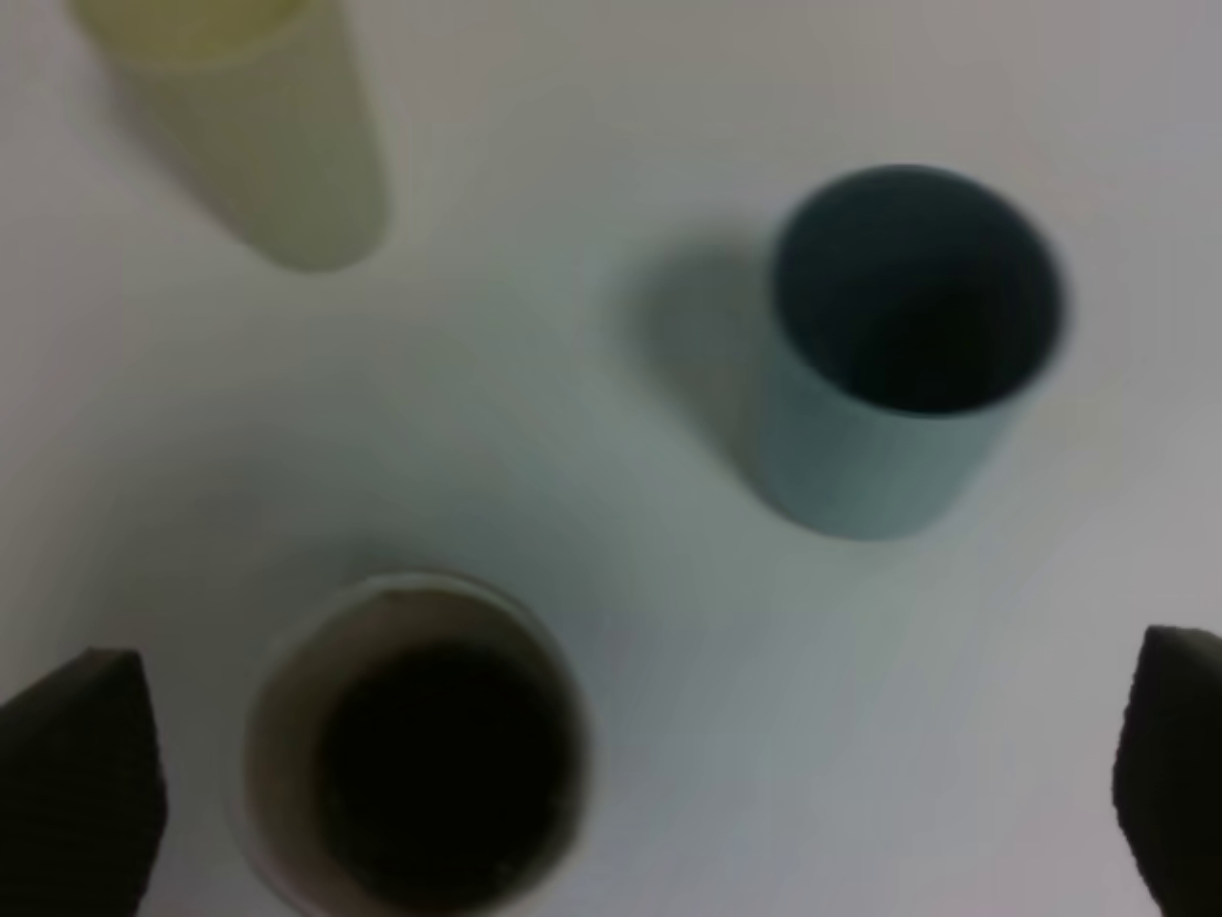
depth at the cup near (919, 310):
12.3 inches.
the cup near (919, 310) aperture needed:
2.4 inches.
